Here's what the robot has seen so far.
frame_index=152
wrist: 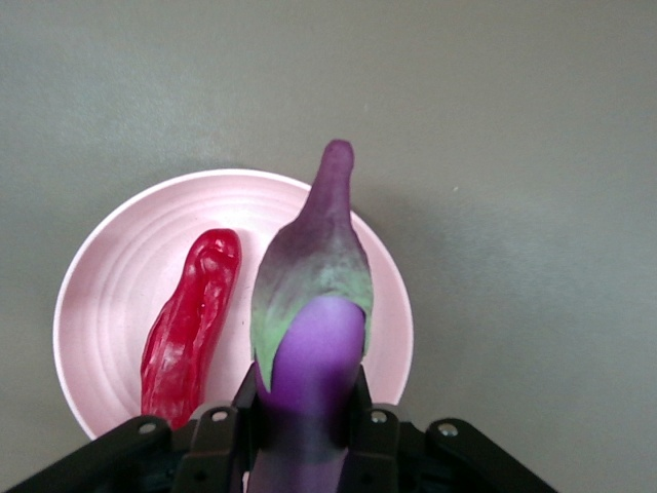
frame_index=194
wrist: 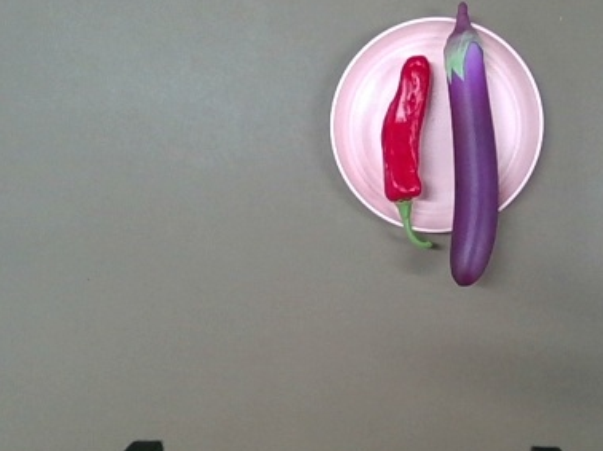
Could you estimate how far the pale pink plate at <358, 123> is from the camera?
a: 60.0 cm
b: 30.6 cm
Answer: a: 60.0 cm
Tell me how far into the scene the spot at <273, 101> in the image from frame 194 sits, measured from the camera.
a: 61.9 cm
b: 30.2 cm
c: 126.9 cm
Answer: a: 61.9 cm
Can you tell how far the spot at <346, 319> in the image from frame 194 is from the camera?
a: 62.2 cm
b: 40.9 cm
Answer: a: 62.2 cm
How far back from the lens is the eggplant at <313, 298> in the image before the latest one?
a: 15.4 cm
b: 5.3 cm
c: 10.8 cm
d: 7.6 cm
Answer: c: 10.8 cm
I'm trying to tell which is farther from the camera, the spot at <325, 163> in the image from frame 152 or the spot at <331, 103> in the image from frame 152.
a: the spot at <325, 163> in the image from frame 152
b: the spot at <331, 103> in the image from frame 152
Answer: b: the spot at <331, 103> in the image from frame 152
